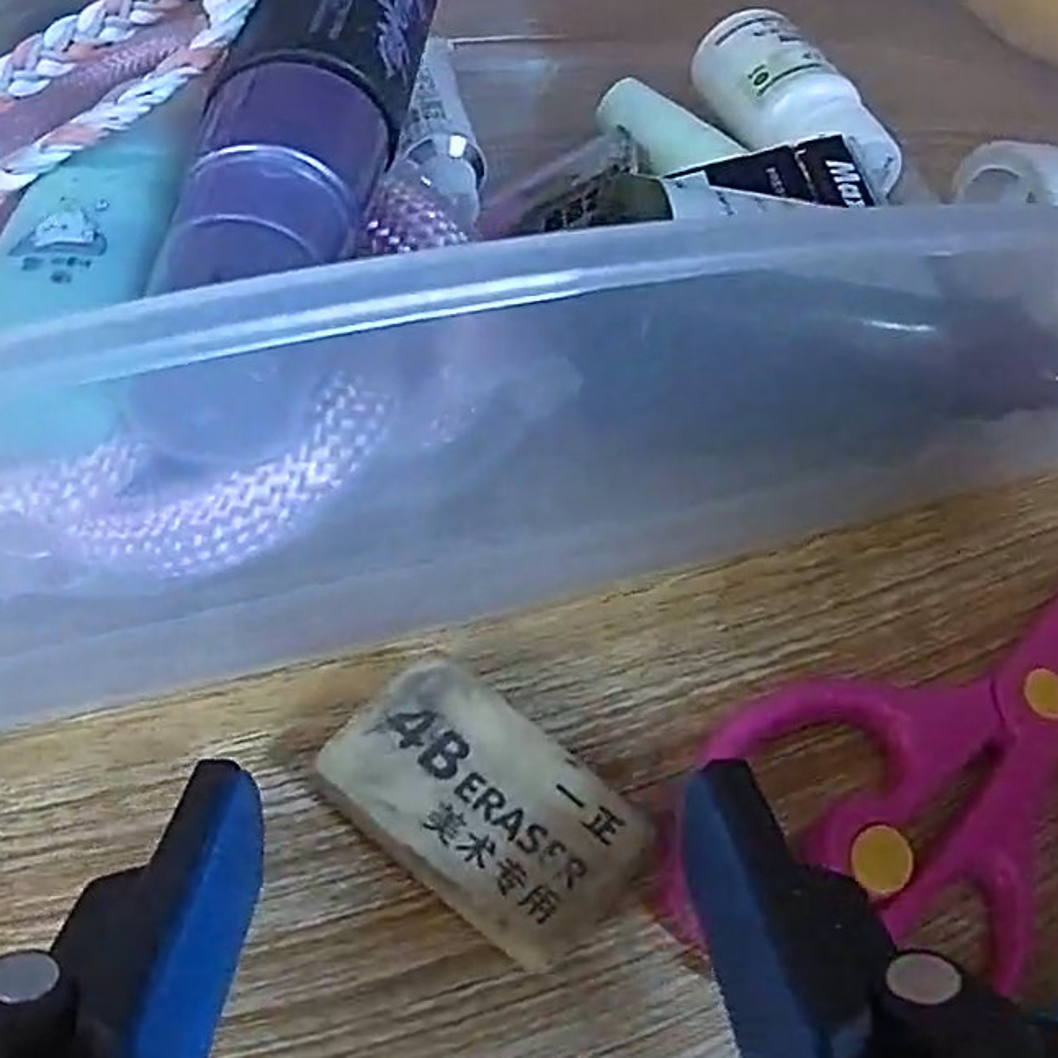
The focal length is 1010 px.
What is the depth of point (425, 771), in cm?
12.6
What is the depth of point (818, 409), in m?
0.122
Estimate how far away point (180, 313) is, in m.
0.072
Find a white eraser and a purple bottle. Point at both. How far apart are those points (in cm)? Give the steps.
White eraser: pixel (486, 838), depth ≈ 12.3 cm
Purple bottle: pixel (298, 115), depth ≈ 10.6 cm
Gap across the image ≈ 8.8 cm
Depth gap = 12.3 - 10.6 = 1.7 cm
Distance = √(gap across the image² + depth gap²) = √(8.8² + 1.7²) = 9.0 cm
